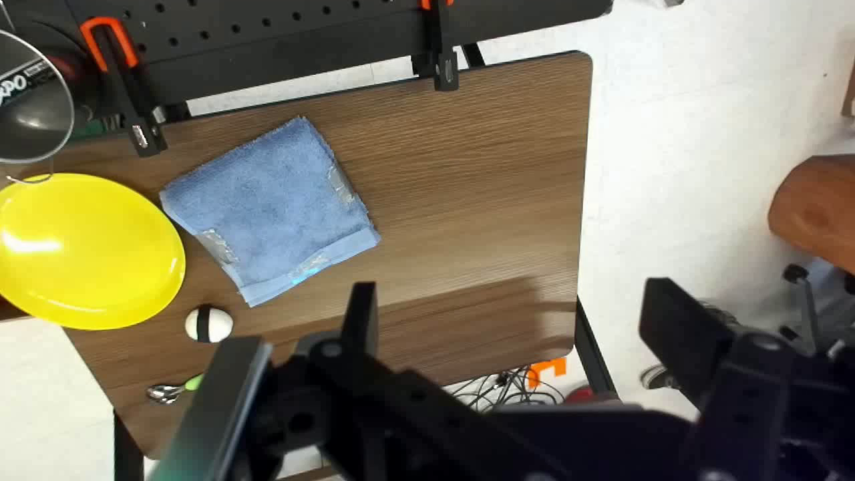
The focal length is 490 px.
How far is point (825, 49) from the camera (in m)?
1.301
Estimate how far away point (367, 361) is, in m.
0.109
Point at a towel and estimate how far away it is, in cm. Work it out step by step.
Location: (268, 206)
Edges: (205, 247), (345, 176)
Apparent size = sqrt((345 - 205)^2 + (247 - 176)^2) = 157 px
Actual size ≈ 15.9 cm
Distance = focal length * actual size / apparent size = 490 * 15.9 / 157 = 49.6 cm
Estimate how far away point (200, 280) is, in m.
0.550
